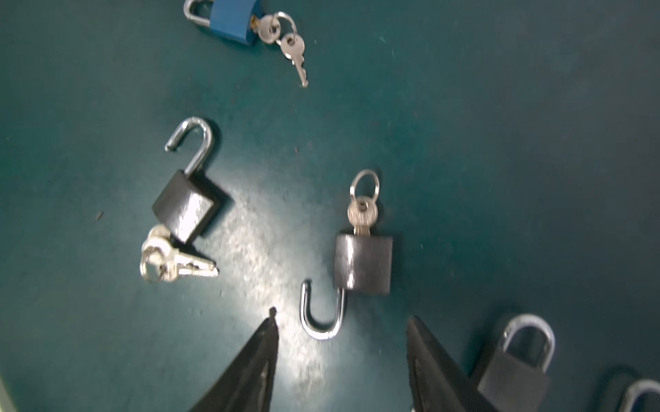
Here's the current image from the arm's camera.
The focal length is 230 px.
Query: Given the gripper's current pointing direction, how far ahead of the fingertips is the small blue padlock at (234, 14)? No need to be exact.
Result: 10 cm
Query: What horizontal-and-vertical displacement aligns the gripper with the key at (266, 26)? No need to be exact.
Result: left by 4 cm; up by 11 cm
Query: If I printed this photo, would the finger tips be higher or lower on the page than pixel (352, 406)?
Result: higher
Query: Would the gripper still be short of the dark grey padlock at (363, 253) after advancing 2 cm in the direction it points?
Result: yes
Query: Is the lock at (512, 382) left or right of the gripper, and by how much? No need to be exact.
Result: right by 9 cm
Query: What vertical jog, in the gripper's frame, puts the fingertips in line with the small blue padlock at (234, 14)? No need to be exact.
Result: up by 12 cm
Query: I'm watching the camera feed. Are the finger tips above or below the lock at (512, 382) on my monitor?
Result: above
